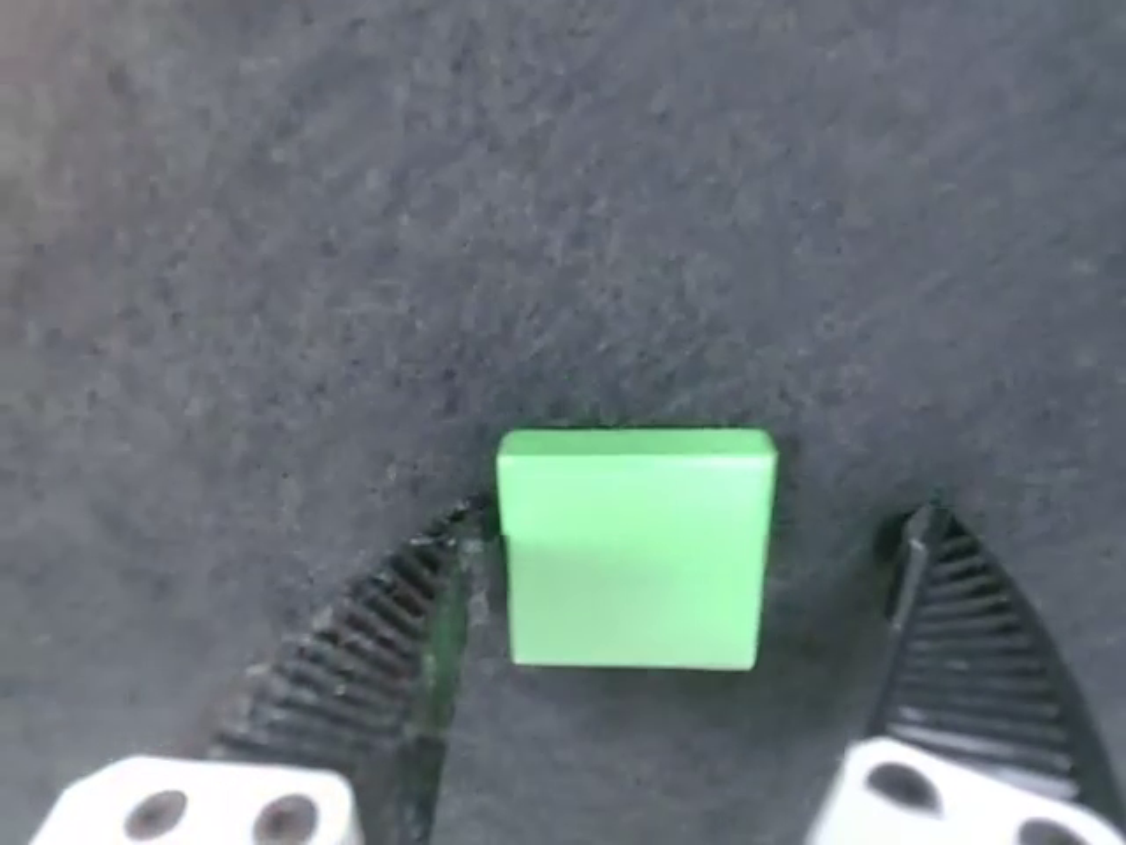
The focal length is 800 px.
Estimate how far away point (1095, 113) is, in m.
0.094
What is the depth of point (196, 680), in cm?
15.1
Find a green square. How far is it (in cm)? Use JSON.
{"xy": [636, 548], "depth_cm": 12.1}
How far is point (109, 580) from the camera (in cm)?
14.1
